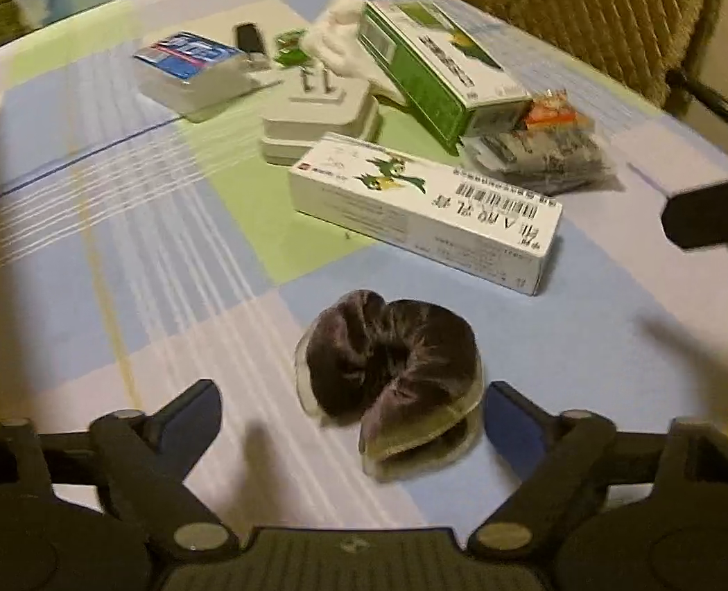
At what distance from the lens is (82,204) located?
273 mm

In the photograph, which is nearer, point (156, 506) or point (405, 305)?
point (156, 506)

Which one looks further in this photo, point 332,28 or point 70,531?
point 332,28

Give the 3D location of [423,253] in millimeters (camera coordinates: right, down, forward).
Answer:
(28, -19, 238)

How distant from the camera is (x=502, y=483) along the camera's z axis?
17.2 cm

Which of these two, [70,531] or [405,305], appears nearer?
[70,531]

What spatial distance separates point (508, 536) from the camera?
6.3cm

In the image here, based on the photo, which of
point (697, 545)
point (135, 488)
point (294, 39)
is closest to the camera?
point (697, 545)

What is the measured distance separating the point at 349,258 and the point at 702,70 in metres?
0.793

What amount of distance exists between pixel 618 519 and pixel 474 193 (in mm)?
186

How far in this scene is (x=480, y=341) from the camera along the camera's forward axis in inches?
8.31

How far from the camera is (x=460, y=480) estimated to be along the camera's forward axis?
174mm

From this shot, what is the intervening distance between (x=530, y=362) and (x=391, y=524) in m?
0.087

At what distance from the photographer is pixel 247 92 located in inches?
13.58

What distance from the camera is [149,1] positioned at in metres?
0.486

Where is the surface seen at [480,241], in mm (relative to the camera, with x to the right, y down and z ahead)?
(49, -23, 215)

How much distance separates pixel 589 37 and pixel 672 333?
28.96 inches

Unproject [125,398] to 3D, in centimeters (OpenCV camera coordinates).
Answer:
(-9.7, 4.3, 19.4)

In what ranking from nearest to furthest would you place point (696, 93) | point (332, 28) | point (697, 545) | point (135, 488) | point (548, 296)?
1. point (697, 545)
2. point (135, 488)
3. point (548, 296)
4. point (332, 28)
5. point (696, 93)

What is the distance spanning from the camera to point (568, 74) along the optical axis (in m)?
0.362

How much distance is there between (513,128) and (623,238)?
3.87 inches

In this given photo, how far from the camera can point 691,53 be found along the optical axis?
0.643 meters

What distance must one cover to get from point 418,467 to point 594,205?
0.177m
